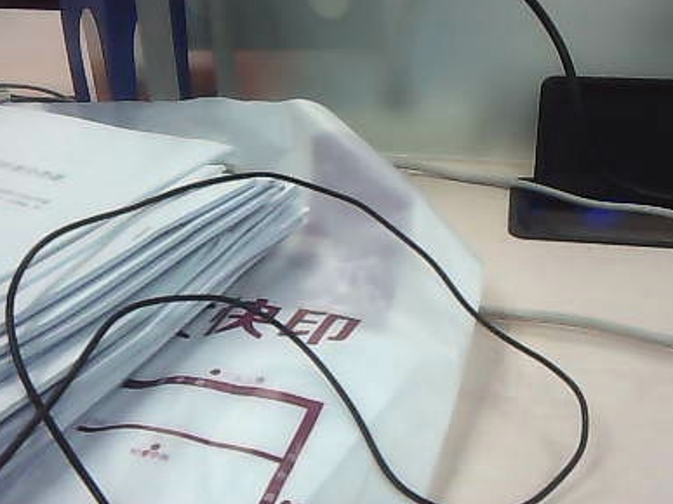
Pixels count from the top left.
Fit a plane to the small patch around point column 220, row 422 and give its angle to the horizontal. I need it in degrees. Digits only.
5
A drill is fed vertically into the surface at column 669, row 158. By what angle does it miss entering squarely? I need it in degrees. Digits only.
62
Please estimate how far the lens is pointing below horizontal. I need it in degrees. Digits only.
27
